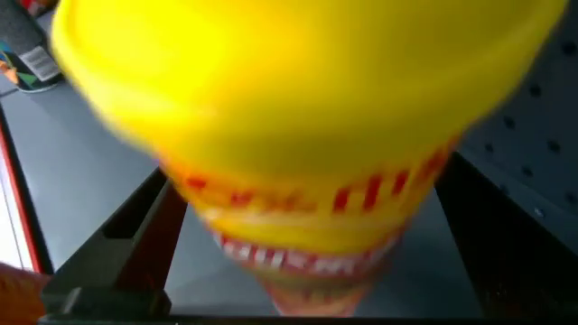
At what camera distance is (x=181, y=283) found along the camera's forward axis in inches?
8.57

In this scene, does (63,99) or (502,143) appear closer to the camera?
(502,143)

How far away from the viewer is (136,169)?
0.923ft

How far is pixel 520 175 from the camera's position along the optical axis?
0.192m

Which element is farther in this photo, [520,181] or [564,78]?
[520,181]

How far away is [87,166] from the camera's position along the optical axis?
0.942 ft

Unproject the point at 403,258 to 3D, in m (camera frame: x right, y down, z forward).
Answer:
(0.082, 0.067, 0.215)

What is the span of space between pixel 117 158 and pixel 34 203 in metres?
0.077

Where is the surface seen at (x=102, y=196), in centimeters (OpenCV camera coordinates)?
(-16.8, 2.7, 26.6)

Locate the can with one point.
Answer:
(307, 108)

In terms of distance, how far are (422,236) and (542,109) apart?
0.111 metres

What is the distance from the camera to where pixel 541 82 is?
0.155 meters

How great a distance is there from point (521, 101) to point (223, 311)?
8.90 inches

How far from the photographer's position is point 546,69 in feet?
0.492

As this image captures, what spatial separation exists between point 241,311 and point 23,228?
8.08 inches

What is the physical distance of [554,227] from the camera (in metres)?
0.192

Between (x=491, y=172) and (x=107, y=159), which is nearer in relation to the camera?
(x=491, y=172)

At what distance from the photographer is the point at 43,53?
0.341 meters
